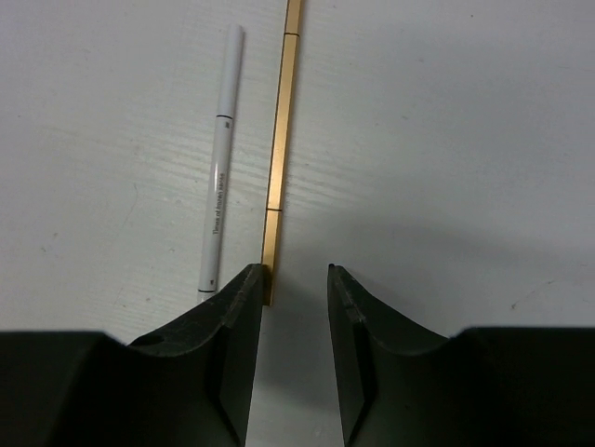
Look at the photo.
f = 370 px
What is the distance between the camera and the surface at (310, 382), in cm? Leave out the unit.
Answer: 15.4
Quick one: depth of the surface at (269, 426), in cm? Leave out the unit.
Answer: 15.4
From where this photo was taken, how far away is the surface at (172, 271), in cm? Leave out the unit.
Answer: 15.8
